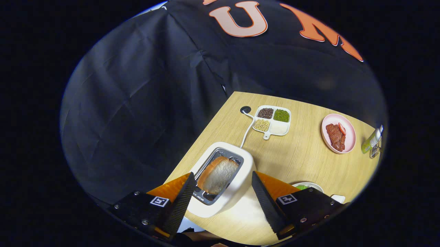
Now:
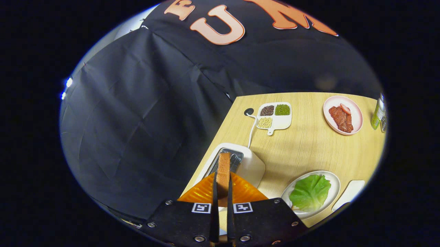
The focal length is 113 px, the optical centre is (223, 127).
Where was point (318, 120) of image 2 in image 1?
[314, 134]
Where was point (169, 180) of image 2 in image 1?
[147, 168]
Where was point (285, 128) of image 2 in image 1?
[281, 135]
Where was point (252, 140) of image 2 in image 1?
[245, 140]
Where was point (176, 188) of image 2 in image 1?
[153, 177]
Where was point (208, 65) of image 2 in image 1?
[212, 53]
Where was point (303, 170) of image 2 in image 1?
[292, 179]
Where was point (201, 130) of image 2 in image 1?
[189, 120]
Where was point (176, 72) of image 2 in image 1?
[177, 54]
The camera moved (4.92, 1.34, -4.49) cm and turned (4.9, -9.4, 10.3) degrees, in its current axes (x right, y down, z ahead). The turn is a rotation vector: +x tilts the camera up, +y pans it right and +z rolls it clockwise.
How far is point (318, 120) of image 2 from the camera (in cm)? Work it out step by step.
Match in image 1: (314, 134)
Lens distortion: too large to triangulate
Depth by eye ≈ 32.6 cm
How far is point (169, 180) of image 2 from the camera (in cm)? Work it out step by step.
Match in image 1: (147, 168)
Lens distortion: too large to triangulate
Depth by eye ≈ 80.4 cm
